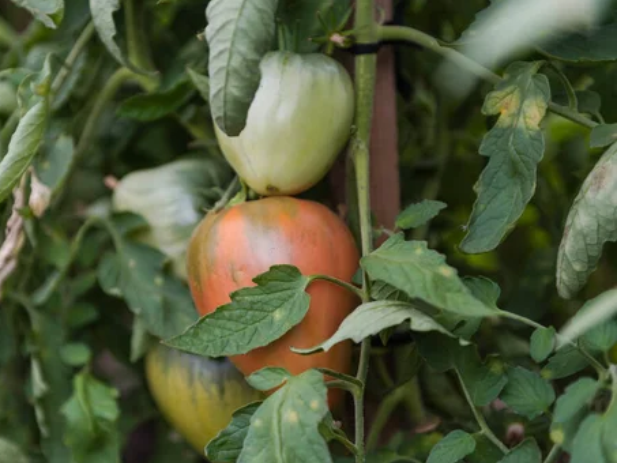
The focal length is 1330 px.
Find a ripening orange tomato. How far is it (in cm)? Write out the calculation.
Location: (273, 245)
Edges: (224, 210), (349, 368)
Apparent span = sqrt((349 - 224)^2 + (368 - 210)^2) = 201 px
Actual span ≈ 9.4 cm
Depth = focal length * actual span / apparent span = 1330 * 9.4 / 201 = 62.2 cm
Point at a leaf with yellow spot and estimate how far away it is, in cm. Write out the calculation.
Location: (508, 155)
Edges: (485, 251), (531, 63)
Apparent span = sqrt((531 - 485)^2 + (251 - 63)^2) = 194 px
Actual span ≈ 8.6 cm
Depth = focal length * actual span / apparent span = 1330 * 8.6 / 194 = 59.0 cm
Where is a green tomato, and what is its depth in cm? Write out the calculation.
Location: (292, 124)
Edges: (255, 189), (330, 57)
Apparent span = sqrt((330 - 255)^2 + (189 - 57)^2) = 152 px
Actual span ≈ 7.1 cm
Depth = focal length * actual span / apparent span = 1330 * 7.1 / 152 = 62.1 cm
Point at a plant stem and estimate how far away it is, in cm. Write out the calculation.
Location: (469, 64)
Edges: (382, 26), (597, 124)
Apparent span = sqrt((597 - 382)^2 + (124 - 26)^2) = 236 px
Actual span ≈ 11.4 cm
Depth = focal length * actual span / apparent span = 1330 * 11.4 / 236 = 64.2 cm
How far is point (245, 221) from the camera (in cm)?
62.5
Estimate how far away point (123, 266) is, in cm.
71.7
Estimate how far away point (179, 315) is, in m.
0.700
